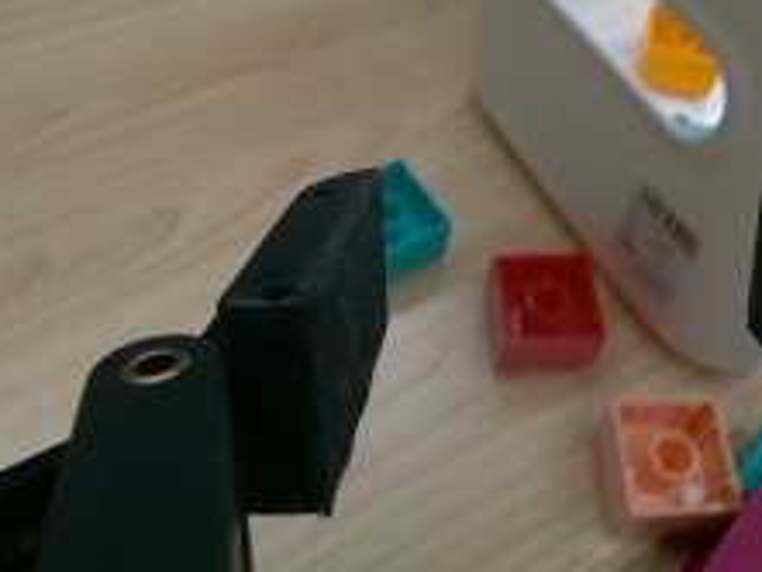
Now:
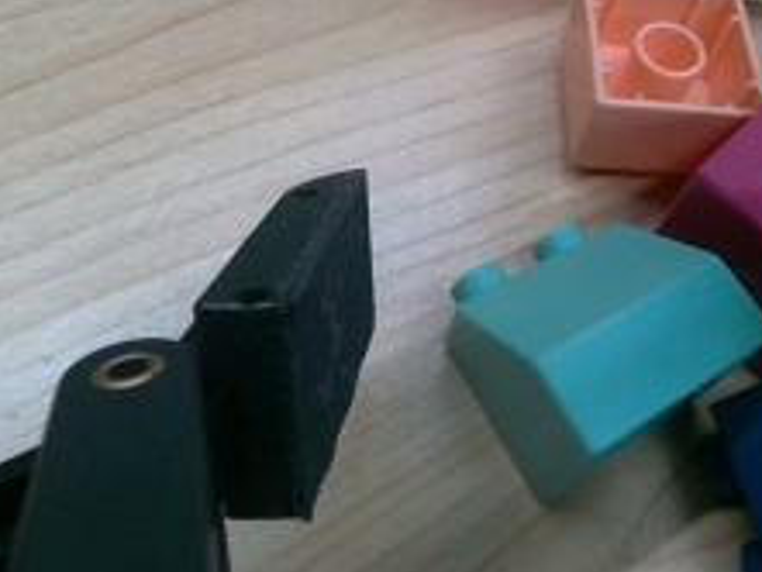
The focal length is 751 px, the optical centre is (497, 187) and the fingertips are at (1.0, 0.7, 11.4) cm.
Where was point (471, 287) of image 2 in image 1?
out of view
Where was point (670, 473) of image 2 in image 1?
out of view
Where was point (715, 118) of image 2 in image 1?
[705, 517]
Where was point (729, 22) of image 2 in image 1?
[710, 426]
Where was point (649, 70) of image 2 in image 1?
[661, 476]
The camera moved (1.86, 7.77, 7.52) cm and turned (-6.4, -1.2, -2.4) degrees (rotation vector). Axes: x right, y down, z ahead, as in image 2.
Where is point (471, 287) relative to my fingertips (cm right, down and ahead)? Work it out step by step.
In image 1: out of view, so can't triangulate
Estimated depth ≈ 11.3 cm
Right of the camera = (x − centre x) × depth ÷ focal length = (471 − 497) × 11.3 ÷ 751 = -0.4 cm
Down from the camera = (y − centre y) × depth ÷ focal length = (287 − 187) × 11.3 ÷ 751 = 1.5 cm
Offset = (right, down, depth) − fingertips = (-0.4, 1.5, 11.3) − (1.0, 0.7, 11.4) = (-1.4, 0.8, -0.1) cm
Between the fingers? yes
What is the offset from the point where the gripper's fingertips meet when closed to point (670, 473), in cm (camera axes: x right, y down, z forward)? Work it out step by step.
In image 1: out of view, so can't triangulate
Estimated depth ≈ 11.9 cm
Right of the camera = (x − centre x) × depth ÷ focal length = (670 − 497) × 11.9 ÷ 751 = 2.7 cm
Down from the camera = (y − centre y) × depth ÷ focal length = (473 − 187) × 11.9 ÷ 751 = 4.5 cm
Offset = (right, down, depth) − fingertips = (2.7, 4.5, 11.9) − (1.0, 0.7, 11.4) = (1.7, 3.8, 0.5) cm
Between the fingers? no
